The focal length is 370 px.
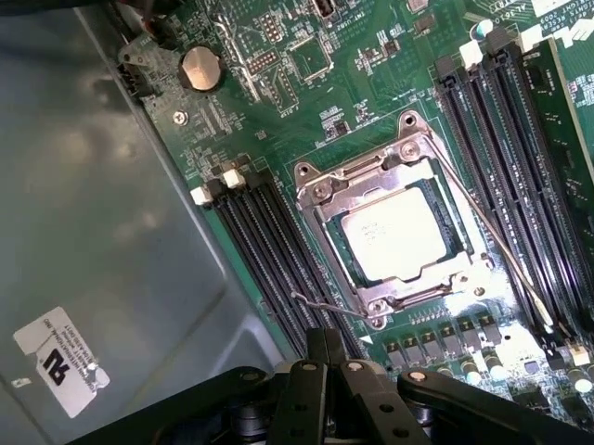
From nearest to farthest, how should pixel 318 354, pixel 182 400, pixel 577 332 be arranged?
pixel 182 400, pixel 318 354, pixel 577 332

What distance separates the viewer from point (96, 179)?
0.488ft

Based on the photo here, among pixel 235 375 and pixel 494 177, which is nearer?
pixel 235 375

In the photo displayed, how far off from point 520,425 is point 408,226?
0.361 ft

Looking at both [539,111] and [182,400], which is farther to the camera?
[539,111]

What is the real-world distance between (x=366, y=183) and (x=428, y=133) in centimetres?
3.6

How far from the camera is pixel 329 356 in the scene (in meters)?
0.12

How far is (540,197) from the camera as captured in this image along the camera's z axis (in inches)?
6.47

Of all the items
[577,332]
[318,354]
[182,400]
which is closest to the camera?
[182,400]

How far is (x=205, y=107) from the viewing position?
0.19 m

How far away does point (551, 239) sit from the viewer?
17.0cm

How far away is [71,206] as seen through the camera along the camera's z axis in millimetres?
132

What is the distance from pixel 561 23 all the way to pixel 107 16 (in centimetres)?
21.5

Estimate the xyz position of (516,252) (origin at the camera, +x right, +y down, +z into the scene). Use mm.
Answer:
(107, 13, 176)

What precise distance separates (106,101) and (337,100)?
11.0cm

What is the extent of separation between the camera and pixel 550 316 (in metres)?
0.18

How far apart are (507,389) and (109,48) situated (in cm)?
28.3

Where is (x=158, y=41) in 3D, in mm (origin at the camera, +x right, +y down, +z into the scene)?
(-64, -86, 167)

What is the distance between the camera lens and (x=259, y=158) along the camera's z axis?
19.0 cm

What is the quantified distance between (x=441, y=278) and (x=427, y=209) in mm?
38

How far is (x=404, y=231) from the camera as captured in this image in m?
0.18

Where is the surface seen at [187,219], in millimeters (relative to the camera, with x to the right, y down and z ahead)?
(-58, -4, 197)

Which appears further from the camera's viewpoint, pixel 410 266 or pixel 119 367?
pixel 410 266
